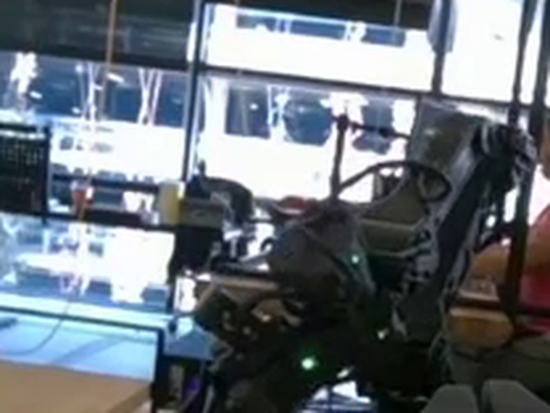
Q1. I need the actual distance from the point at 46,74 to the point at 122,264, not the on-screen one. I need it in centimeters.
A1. Around 97.6 centimeters.

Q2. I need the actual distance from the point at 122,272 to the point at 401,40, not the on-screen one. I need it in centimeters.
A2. Around 173.6 centimeters.

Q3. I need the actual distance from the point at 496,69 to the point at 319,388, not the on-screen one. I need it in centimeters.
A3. Around 371.6 centimeters.

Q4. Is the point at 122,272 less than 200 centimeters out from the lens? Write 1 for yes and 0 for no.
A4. 0

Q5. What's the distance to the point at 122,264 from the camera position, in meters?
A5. Its depth is about 4.195 meters.

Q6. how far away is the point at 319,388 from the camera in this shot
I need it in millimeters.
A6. Looks like 629 millimeters.

